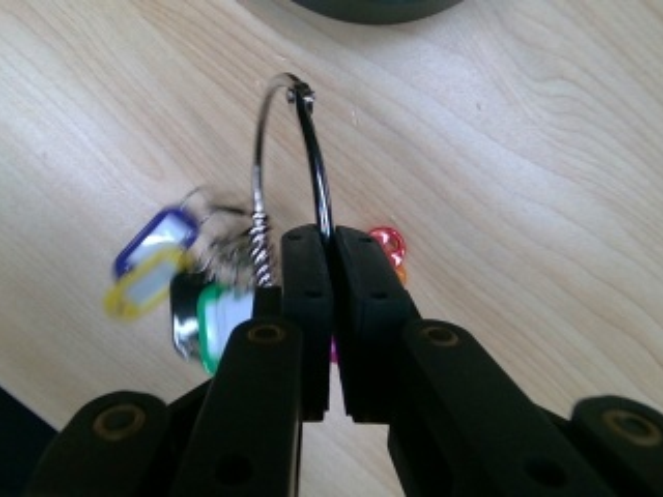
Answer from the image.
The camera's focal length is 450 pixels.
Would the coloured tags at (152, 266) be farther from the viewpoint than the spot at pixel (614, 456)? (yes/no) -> yes
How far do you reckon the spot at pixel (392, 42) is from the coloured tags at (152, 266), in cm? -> around 15.1 centimeters
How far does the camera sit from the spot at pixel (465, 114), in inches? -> around 8.4 inches
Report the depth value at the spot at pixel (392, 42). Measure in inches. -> around 8.0 inches
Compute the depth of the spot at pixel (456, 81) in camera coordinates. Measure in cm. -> around 21.0 centimeters
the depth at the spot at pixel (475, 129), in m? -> around 0.215 meters
